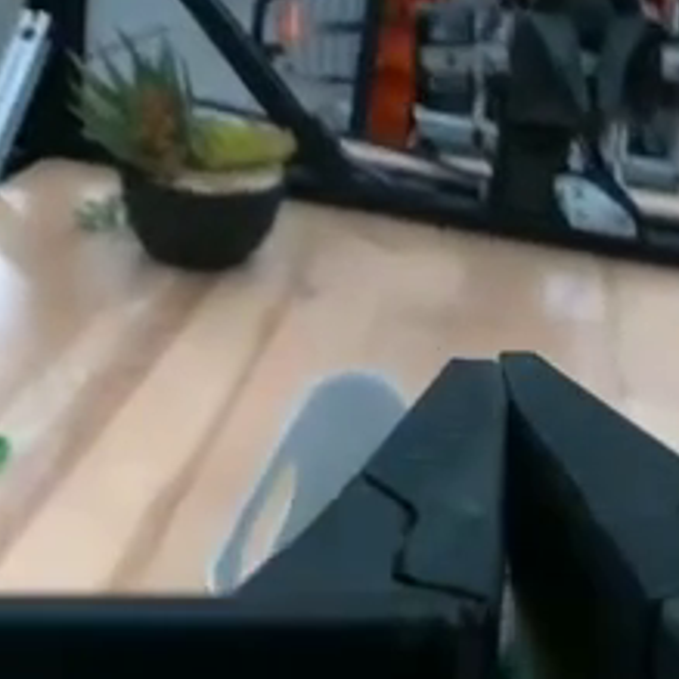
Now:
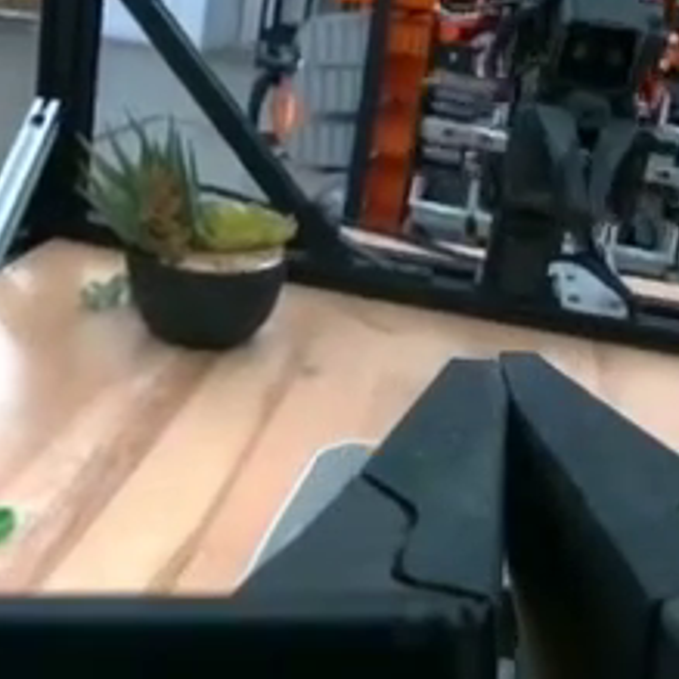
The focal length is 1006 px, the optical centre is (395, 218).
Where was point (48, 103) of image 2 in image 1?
[38, 17]
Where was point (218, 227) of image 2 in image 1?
[215, 146]
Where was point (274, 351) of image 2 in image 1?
[273, 272]
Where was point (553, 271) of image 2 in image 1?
[560, 187]
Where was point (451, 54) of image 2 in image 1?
out of view
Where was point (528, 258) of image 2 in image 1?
[534, 174]
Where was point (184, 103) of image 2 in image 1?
[179, 16]
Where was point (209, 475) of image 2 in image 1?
[206, 400]
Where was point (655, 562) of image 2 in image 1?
on the gripper
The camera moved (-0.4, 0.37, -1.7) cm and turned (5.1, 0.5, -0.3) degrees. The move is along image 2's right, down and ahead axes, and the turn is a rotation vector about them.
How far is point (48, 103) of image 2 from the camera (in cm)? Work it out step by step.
Match in image 1: (38, 17)
Lens distortion: small
Corrected for the turn = (38, 17) rotated by (-5.1, -0.5, 0.3) degrees = (34, 106)
Disparity in x = 34 - 48 = -14 px
Pixels from centre = 34 - 395 = -361 px
Depth = (focal length * move right - pixels from centre * move ahead) / disparity = (1006 * (-0.4) - (-361) * (-1.7)) / (-14) = (-402.4 - 613.7) / (-14) = -1016.1 / (-14) = 72.6 cm
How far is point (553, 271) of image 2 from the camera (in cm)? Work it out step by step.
Match in image 1: (560, 187)
Lens distortion: small
Corrected for the turn = (560, 187) rotated by (-5.1, -0.5, 0.3) degrees = (551, 277)
Disparity in y = 277 - 271 = 6 px, too small to triangulate
Depth ~ 76.1 cm
